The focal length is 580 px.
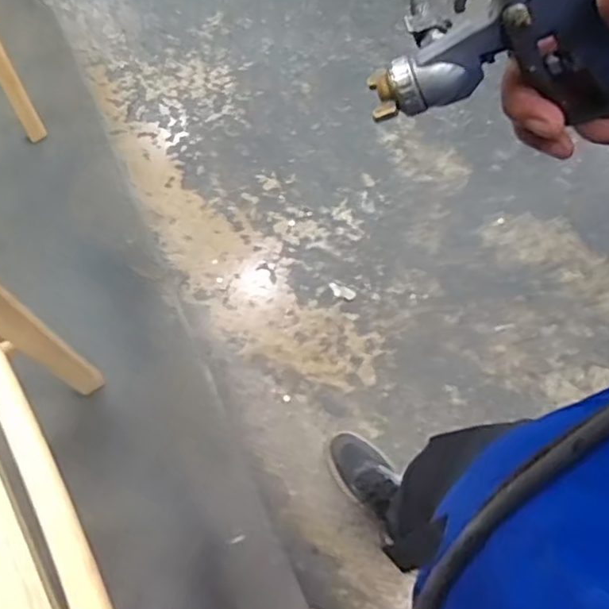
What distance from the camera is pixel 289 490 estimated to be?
56.18 inches

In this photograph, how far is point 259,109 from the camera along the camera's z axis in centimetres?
192.0

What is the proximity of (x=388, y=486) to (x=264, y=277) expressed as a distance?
598mm

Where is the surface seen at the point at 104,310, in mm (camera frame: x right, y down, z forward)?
(-406, 10, 1147)

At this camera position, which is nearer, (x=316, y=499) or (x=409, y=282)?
(x=316, y=499)

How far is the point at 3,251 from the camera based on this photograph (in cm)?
121.4

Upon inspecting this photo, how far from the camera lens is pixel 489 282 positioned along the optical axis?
171.1 centimetres

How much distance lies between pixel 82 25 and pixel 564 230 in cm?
185.5

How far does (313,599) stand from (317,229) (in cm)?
89.7

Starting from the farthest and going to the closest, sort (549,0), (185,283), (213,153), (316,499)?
(213,153), (185,283), (316,499), (549,0)

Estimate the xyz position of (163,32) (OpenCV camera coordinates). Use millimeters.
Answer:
(-553, -1080, 2084)

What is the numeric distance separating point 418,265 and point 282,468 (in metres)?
0.67

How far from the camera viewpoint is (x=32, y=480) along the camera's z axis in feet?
1.46

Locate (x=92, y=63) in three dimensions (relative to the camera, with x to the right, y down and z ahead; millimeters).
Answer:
(-801, -915, 1977)

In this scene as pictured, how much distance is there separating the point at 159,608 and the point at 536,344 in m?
1.12

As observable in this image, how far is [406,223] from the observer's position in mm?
1787

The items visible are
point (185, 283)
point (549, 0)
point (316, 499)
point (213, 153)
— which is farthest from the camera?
point (213, 153)

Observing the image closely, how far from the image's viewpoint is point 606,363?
5.248 feet

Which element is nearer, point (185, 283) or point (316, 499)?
point (316, 499)

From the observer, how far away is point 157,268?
114.9 cm

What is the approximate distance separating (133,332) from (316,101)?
3.847ft

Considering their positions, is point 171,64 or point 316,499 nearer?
point 316,499

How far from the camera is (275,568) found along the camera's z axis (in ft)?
3.21
